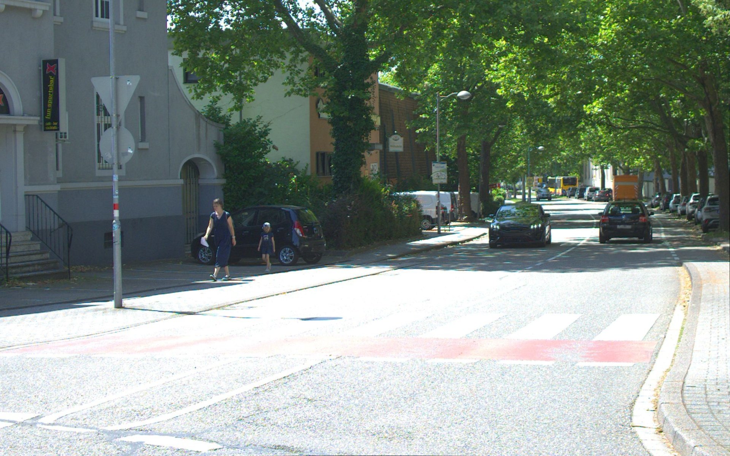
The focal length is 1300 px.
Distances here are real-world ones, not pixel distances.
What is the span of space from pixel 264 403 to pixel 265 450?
69.3 inches

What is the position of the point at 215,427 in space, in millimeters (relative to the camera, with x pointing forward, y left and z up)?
(8974, 1016, -1399)

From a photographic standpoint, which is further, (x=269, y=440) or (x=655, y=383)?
(x=655, y=383)

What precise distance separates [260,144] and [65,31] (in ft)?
32.0

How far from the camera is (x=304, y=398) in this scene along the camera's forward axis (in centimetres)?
1029

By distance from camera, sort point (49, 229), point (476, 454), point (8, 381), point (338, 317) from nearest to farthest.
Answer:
point (476, 454) < point (8, 381) < point (338, 317) < point (49, 229)

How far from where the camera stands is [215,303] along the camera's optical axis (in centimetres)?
2050

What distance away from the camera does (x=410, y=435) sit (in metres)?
8.56

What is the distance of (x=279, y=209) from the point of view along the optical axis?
114 feet

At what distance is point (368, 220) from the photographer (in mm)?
38089

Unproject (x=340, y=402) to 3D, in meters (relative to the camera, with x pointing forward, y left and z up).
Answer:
(10.04, 0.17, -1.37)

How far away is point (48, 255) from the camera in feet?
90.4

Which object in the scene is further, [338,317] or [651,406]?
[338,317]

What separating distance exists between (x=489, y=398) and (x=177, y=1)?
88.1 feet

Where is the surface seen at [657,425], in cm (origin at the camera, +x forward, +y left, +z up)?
(883, -200, -136)

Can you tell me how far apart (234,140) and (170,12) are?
4.57 m

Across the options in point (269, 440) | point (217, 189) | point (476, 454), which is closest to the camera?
point (476, 454)

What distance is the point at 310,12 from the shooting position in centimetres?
4353

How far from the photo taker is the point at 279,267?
30.5 meters

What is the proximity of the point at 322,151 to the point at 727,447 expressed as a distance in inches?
1541

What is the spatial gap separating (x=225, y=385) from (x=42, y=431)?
2.20 meters

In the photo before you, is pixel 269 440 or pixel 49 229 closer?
pixel 269 440

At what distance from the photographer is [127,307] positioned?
2020cm
